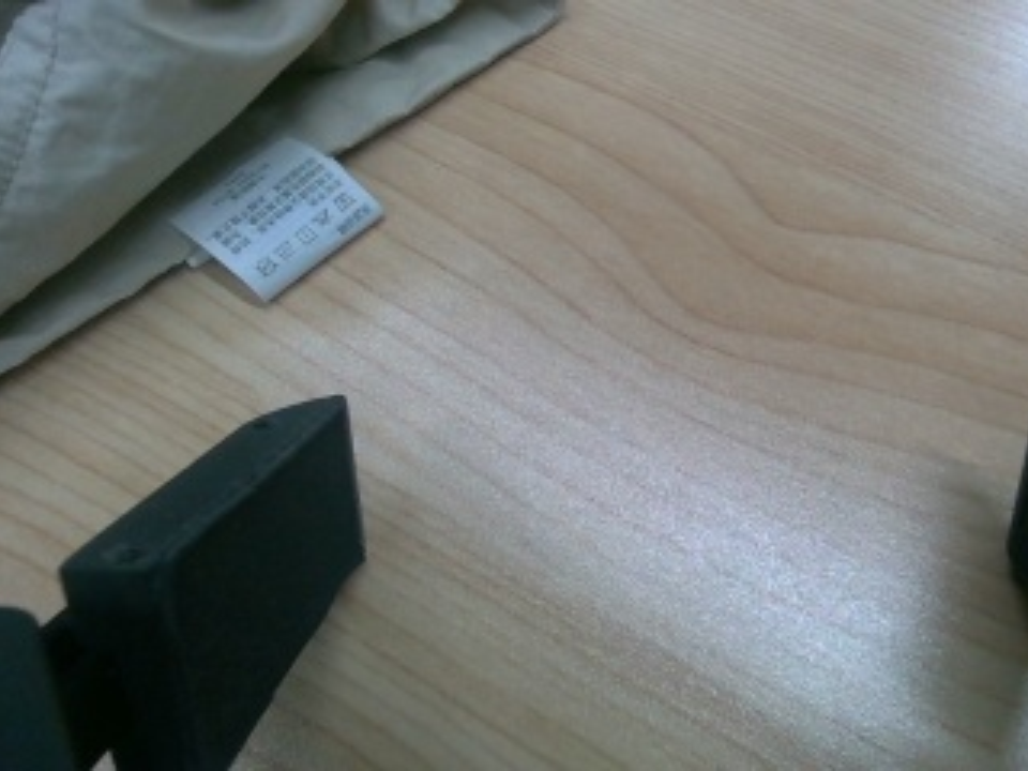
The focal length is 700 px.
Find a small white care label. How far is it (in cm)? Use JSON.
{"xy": [274, 220], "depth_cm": 12.0}
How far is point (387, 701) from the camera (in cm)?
9.0
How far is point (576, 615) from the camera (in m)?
0.095
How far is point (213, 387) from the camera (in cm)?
11.0
